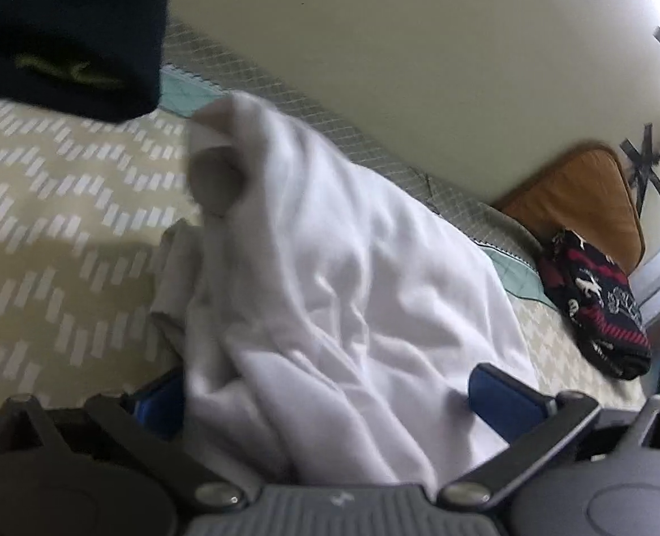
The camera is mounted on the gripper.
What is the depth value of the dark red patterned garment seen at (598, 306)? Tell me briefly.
Depth: 493 mm.
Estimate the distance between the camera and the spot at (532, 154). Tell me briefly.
Around 531 mm.
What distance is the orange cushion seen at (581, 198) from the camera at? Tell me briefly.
564 mm, roughly.
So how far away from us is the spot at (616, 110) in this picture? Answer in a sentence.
The camera is 481 mm from the spot at (616, 110).
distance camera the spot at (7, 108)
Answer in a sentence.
Its depth is about 163 mm.
